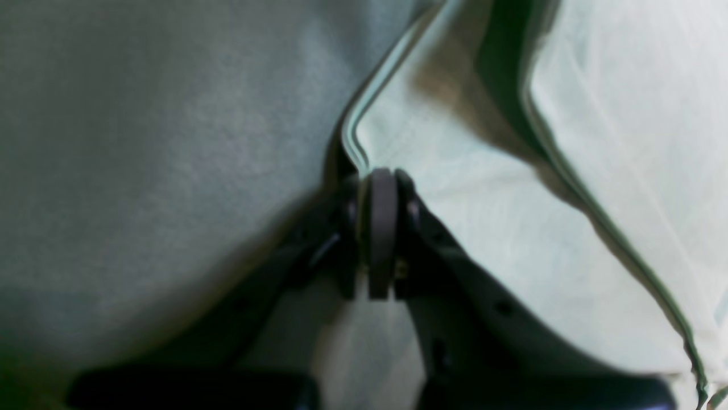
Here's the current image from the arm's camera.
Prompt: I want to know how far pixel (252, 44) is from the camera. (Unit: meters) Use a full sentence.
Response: The photo places pixel (252, 44) at a depth of 0.098 metres.

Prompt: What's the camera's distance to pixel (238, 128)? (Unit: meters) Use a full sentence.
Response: The distance between the lens and pixel (238, 128) is 0.100 metres.

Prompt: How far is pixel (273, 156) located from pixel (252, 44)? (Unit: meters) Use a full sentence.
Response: Between pixel (273, 156) and pixel (252, 44), the distance is 0.036 metres.

